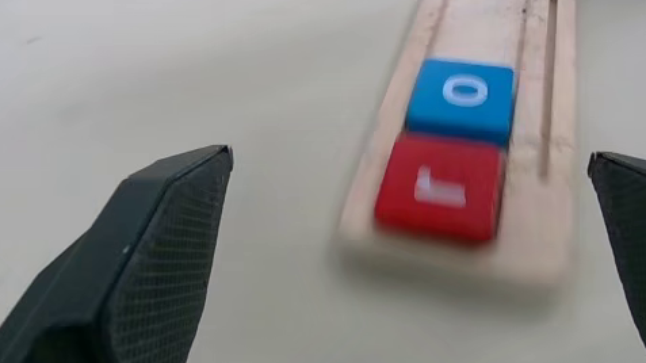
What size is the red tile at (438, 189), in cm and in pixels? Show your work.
Physical span ≈ 2.8 cm
Edge pixels: (383, 180), (498, 199)
Span in the image = √((498 - 383)² + (199 - 180)²) = 117 px
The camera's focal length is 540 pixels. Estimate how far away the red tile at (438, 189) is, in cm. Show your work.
Distance from the camera = focal length × physical span / span in the image = 540 × 2.8 / 117 = 12.9 cm
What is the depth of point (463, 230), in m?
0.12
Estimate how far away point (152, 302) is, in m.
0.07
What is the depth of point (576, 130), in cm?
15.8
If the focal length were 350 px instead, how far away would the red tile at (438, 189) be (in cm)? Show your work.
Distance from the camera = focal length × physical span / span in the image = 350 × 2.8 / 117 = 8.4 cm
